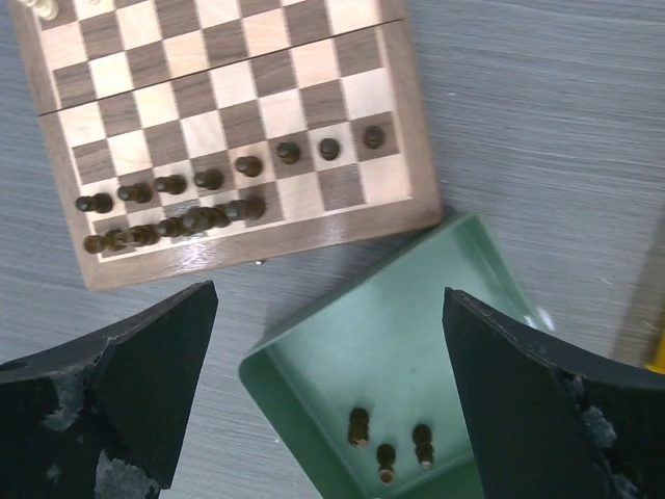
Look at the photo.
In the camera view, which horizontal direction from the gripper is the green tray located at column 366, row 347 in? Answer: right
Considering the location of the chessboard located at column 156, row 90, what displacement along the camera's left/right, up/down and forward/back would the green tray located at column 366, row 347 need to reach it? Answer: left: 6.2 inches, up: 7.8 inches and back: 1.3 inches
